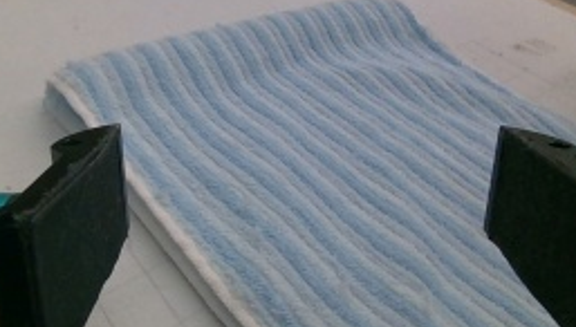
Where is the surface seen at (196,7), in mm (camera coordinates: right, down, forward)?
(-67, -113, 342)

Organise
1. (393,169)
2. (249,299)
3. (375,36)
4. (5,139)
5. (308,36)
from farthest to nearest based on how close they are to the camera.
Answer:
(375,36) → (308,36) → (393,169) → (5,139) → (249,299)

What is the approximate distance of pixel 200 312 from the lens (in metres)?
0.17

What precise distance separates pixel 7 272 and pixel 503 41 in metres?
0.44

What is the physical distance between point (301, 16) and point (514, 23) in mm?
255

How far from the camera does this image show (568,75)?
1.320ft

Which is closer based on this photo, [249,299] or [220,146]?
[249,299]

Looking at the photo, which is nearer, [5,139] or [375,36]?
[5,139]

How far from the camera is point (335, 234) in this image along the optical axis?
0.692 feet

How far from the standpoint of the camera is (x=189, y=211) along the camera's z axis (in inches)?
7.93

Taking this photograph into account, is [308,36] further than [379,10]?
No

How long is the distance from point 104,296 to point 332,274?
0.279 ft

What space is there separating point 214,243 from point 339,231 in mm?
55

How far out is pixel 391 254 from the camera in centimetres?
20.9

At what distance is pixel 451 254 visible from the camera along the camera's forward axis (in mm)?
217

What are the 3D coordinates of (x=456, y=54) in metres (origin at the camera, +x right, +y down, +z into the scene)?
(0.128, -0.084, 0.375)

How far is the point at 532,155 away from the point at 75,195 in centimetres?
7.8

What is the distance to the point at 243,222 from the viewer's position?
20.4cm

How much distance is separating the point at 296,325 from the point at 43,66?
0.19m

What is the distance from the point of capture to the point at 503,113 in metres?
0.32

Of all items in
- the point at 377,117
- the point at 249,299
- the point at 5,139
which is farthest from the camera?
the point at 377,117

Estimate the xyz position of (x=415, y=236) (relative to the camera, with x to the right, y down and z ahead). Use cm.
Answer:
(5.6, 3.2, 22.0)

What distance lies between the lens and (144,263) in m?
0.18
